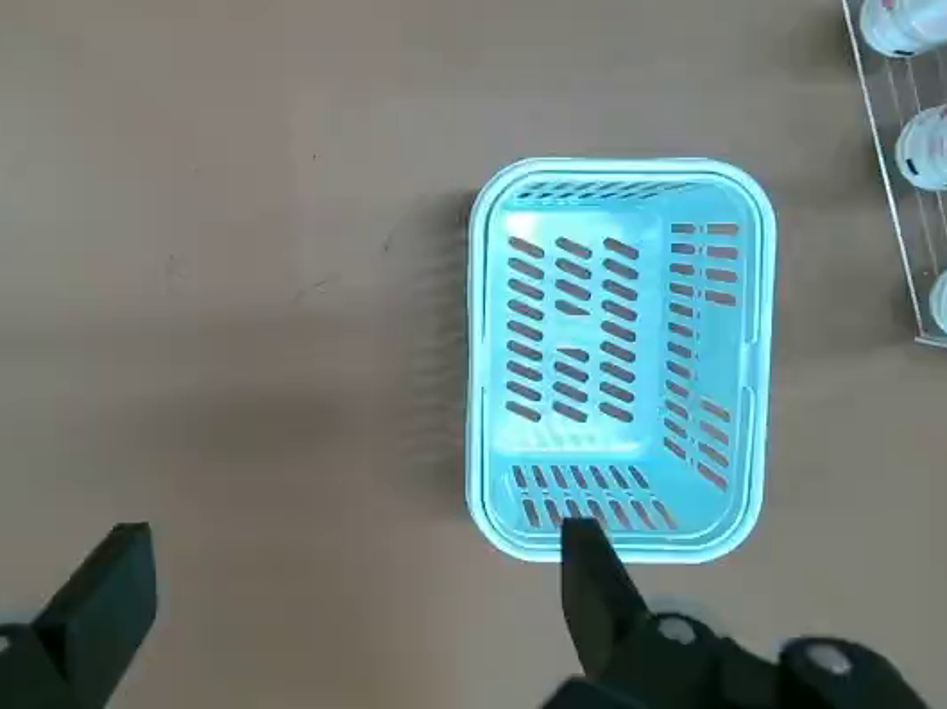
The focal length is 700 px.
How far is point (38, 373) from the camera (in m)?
0.627
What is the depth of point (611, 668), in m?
0.089
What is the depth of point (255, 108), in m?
0.606
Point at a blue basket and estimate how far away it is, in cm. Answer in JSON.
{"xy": [620, 280], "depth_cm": 60.6}
